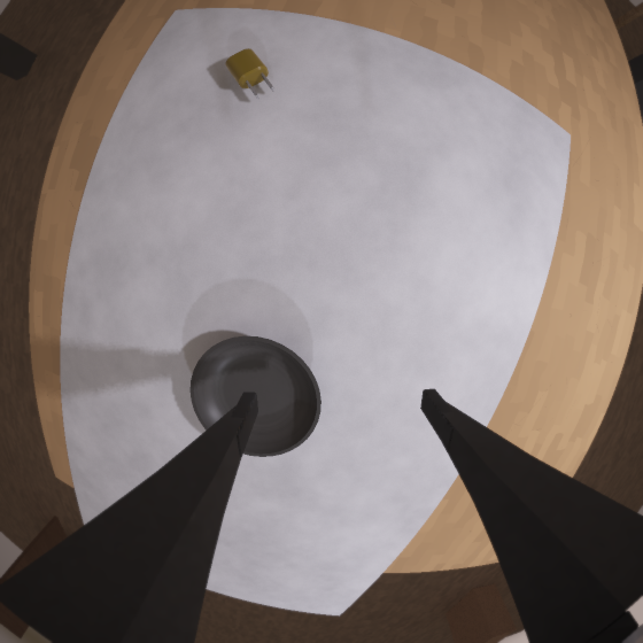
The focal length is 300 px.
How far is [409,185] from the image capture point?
7.58 inches

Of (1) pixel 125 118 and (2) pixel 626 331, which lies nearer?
(1) pixel 125 118

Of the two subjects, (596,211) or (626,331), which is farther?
(626,331)

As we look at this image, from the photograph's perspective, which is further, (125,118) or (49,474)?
(49,474)

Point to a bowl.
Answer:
(272, 384)

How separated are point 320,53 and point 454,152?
13.4cm

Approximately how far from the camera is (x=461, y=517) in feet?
0.833

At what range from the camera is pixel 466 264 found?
0.666 ft

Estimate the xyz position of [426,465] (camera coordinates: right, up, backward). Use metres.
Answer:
(0.095, -0.130, -0.236)

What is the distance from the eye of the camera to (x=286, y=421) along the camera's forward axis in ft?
0.722

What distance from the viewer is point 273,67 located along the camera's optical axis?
0.173m

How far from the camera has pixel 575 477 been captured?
1330 mm

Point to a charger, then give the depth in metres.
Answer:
(248, 69), 0.156 metres

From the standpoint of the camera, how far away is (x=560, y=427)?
0.235 metres

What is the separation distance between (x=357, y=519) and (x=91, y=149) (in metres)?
0.437

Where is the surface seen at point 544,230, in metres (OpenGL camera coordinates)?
(0.191, 0.078, -0.196)

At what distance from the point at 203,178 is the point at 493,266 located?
0.230 metres

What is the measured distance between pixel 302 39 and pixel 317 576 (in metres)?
0.556

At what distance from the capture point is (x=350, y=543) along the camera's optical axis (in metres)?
0.256
